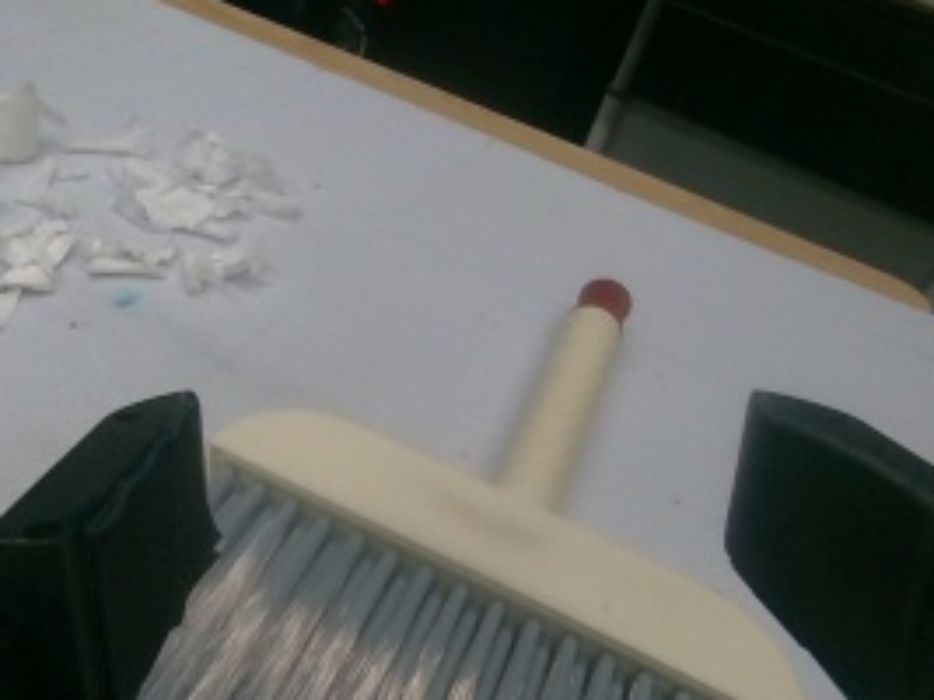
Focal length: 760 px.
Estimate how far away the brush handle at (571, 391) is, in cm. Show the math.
Actual size: about 2.1 cm
Opposite edges: (540, 379), (595, 401)
Size in the image = sqrt((595 - 540)^2 + (401 - 379)^2) = 59 px
Depth = focal length * actual size / size in the image = 760 * 2.1 / 59 = 27.1 cm
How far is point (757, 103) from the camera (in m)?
1.47
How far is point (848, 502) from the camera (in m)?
0.08
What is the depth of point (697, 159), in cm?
158.4
